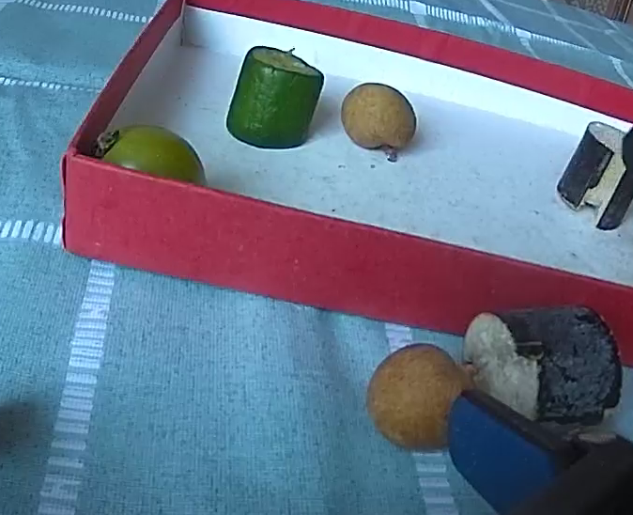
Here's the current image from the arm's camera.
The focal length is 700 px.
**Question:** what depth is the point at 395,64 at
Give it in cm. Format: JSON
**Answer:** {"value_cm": 34.6}

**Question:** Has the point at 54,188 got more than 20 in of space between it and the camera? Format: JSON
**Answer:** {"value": false}

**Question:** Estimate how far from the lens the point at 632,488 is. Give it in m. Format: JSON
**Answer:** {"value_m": 0.092}

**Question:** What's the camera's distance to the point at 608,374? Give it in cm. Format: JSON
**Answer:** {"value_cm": 17.2}

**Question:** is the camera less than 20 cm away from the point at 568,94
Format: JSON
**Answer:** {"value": false}

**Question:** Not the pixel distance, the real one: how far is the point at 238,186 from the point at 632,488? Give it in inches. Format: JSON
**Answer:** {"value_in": 7.1}

